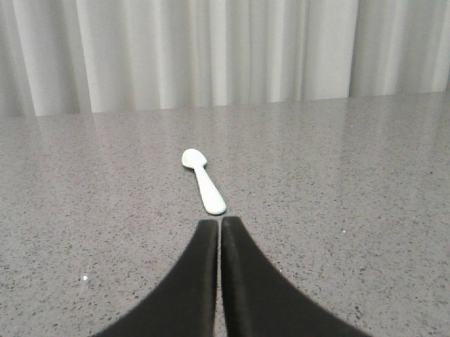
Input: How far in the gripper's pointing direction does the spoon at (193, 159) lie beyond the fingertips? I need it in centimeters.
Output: 32.2 cm
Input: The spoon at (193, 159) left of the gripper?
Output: yep
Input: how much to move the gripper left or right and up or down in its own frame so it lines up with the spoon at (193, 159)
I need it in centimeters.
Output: 2.6 cm left / 10.5 cm down
